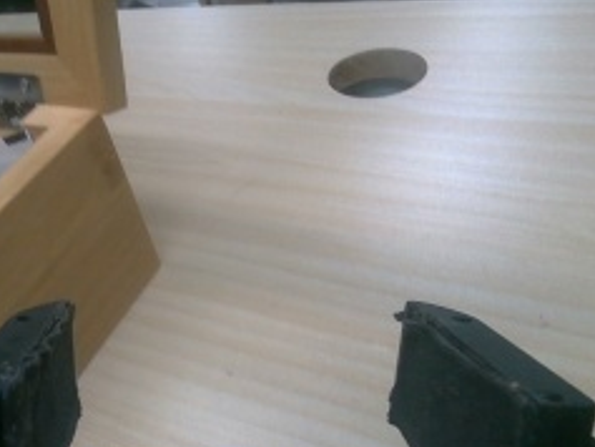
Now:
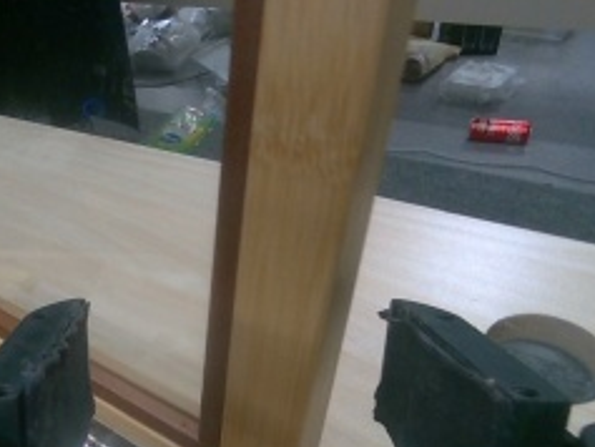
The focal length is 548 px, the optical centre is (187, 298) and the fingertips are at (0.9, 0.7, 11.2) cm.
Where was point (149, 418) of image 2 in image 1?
[12, 44]
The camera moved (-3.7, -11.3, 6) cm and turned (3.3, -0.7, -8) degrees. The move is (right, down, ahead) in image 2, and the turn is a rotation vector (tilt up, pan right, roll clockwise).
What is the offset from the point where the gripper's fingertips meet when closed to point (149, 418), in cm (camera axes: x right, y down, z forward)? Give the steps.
Same point in image 1: (12, 44)
Lens distortion: small
Corrected for the turn = (12, 44) rotated by (-3.3, 0.7, 8) degrees = (57, 62)
Parallax in y = 62 − 418 = -356 px
Pixels from centre = 62 − 298 = -236 px
Depth = (focal length × move down − pixels from centre × move ahead) ÷ parallax = (548 × (-11.3) − (-236) × 6) ÷ (-356) = (-6192.4 − (-1416)) ÷ (-356) = -4776.4 ÷ (-356) = 13.4 cm
Right of the camera = (x − centre x) × depth ÷ focal length = (149 − 187) × 13.4 ÷ 548 = -0.9 cm
Down from the camera = (y − centre y) × depth ÷ focal length = (418 − 298) × 13.4 ÷ 548 = 2.9 cm
From the fingertips = (right, down, depth) − fingertips = (-0.9, 2.9, 13.4) − (0.9, 0.7, 11.2) = (-1.8, 2.2, 2.2) cm
Between the fingers? no
